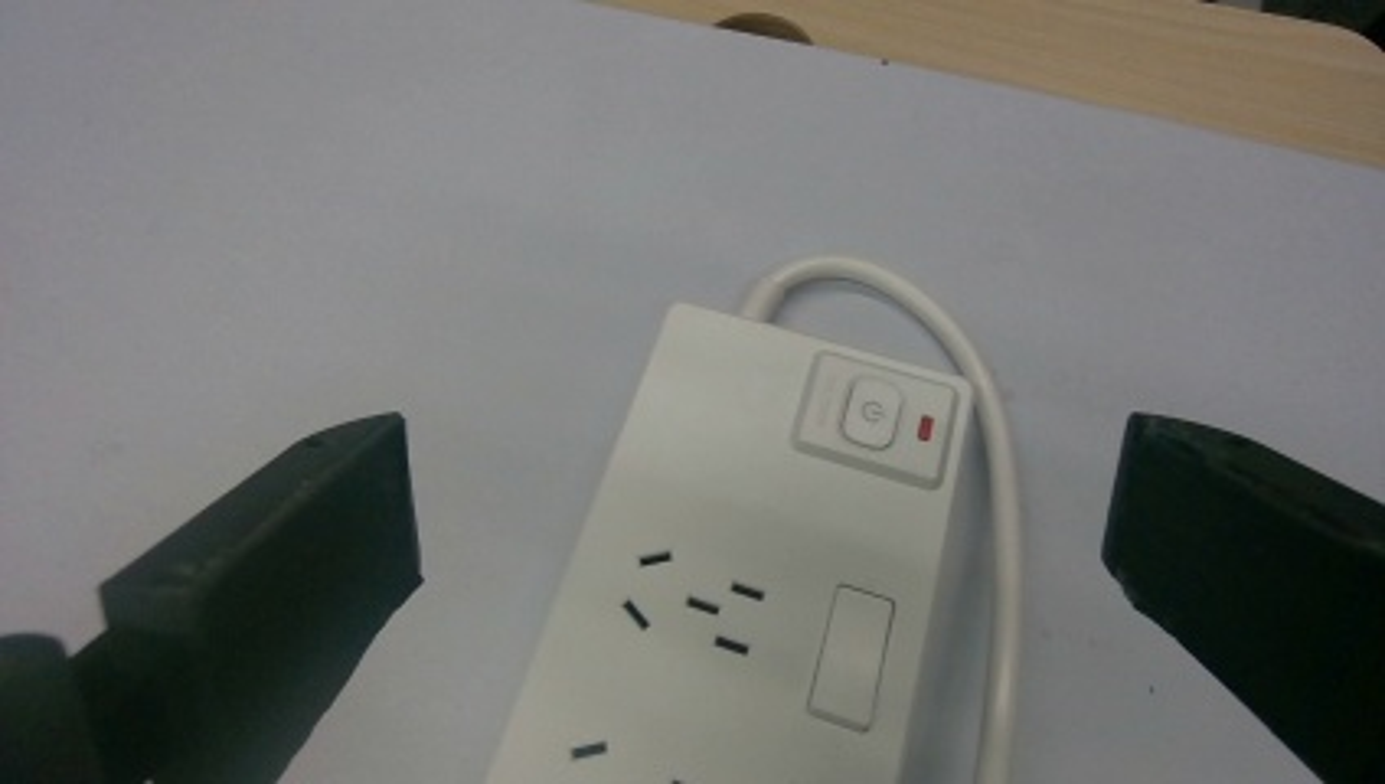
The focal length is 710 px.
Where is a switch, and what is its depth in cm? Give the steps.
Location: (863, 612)
Edge pixels: (837, 722), (867, 591)
Apparent span = √((867 − 837)² + (722 − 591)²) = 134 px
Actual span ≈ 2.9 cm
Depth = focal length × actual span / apparent span = 710 × 2.9 / 134 = 15.4 cm
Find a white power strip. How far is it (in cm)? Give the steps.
Location: (730, 661)
Edge pixels: (582, 542), (927, 628)
Apparent span = √((927 − 582)² + (628 − 542)²) = 356 px
Actual span ≈ 8.3 cm
Depth = focal length × actual span / apparent span = 710 × 8.3 / 356 = 16.6 cm
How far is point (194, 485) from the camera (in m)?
0.208
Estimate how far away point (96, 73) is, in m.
0.277
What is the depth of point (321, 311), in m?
0.230
